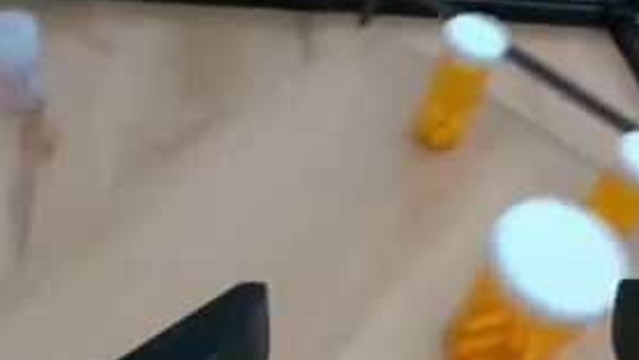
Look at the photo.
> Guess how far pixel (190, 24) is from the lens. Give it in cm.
59.1
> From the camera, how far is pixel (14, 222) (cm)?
45.1
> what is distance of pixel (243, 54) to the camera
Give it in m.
0.580
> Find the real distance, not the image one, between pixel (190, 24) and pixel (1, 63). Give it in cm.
16.0
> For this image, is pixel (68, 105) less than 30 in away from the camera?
yes
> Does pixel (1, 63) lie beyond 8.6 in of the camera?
yes
